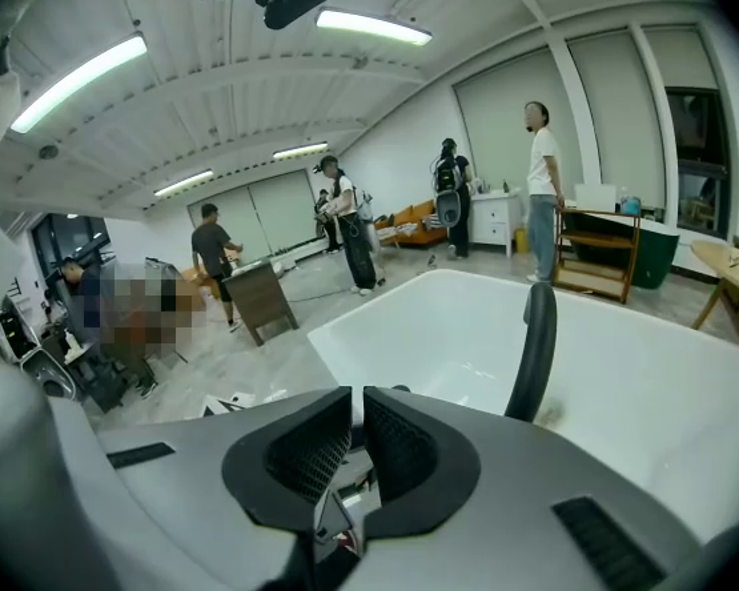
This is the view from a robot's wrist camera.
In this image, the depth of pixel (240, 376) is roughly 1.5 m.
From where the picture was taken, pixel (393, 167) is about 3.7 m away.
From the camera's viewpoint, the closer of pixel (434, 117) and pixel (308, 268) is pixel (434, 117).
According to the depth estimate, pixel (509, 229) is 2.1 m from the camera.
